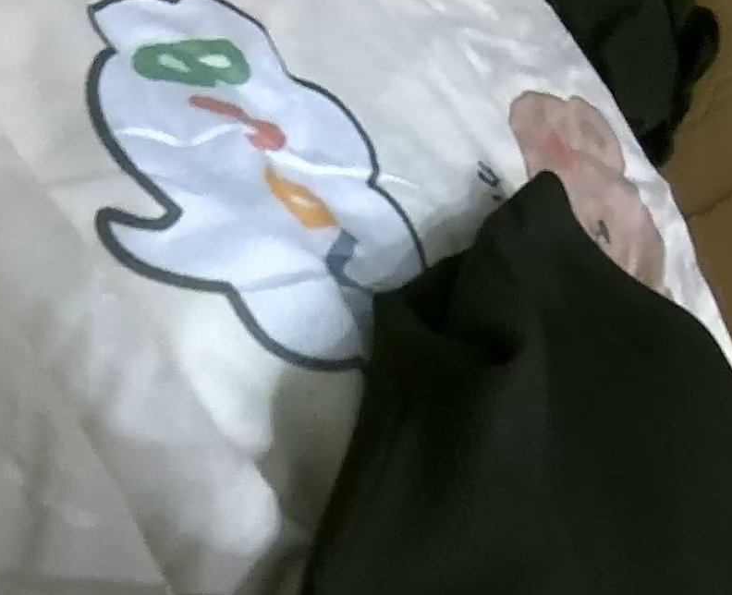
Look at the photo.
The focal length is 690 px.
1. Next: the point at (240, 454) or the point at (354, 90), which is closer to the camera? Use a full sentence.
Between the point at (240, 454) and the point at (354, 90), the one closer to the camera is the point at (240, 454).
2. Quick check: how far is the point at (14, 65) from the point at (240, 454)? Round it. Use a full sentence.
As the crow flies, the point at (14, 65) to the point at (240, 454) is 14 cm.
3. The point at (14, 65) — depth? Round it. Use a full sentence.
The camera sees the point at (14, 65) at a depth of 18 cm.
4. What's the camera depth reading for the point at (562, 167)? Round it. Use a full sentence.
The estimated depth of the point at (562, 167) from the camera is 42 cm.
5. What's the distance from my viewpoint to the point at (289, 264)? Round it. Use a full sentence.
Measured from the camera, the point at (289, 264) is 21 cm away.
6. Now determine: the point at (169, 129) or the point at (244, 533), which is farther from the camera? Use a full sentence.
Between the point at (169, 129) and the point at (244, 533), the greater distance from the camera belongs to the point at (169, 129).
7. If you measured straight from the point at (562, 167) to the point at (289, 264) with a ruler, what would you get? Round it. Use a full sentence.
As the crow flies, the point at (562, 167) to the point at (289, 264) is 27 cm.
